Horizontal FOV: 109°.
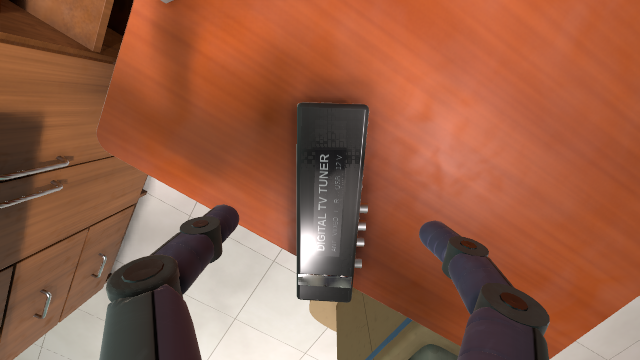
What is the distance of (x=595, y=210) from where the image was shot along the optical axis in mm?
193

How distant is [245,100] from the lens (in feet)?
0.59

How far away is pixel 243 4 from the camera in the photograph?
160 mm

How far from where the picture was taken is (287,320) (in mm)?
1093

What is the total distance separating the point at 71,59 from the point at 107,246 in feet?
2.36

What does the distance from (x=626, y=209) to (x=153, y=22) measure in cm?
40.3

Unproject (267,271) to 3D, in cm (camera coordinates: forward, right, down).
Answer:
(101.1, -23.2, 40.4)

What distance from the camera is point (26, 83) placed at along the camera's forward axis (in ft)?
1.20

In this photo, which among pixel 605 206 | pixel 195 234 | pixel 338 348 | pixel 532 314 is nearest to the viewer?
pixel 532 314

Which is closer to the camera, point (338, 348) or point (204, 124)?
point (204, 124)

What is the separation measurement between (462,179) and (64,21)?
2.394ft

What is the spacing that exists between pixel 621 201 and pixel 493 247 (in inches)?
4.08

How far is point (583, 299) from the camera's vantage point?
8.70 inches

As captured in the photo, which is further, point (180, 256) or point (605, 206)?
point (605, 206)

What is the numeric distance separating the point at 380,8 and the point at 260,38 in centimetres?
8.6

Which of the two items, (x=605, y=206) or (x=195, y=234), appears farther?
(x=605, y=206)

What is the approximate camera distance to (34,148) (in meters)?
0.43

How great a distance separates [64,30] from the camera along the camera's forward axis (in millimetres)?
447

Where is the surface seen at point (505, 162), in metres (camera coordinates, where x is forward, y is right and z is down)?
(0.185, 0.150, -0.014)

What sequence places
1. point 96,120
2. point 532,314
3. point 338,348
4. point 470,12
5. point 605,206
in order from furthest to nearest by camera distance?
point 338,348
point 96,120
point 605,206
point 470,12
point 532,314

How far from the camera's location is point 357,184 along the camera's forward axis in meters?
0.17

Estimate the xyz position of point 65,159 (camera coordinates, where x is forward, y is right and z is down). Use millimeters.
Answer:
(482, -536, -43)

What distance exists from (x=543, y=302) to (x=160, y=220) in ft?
3.78
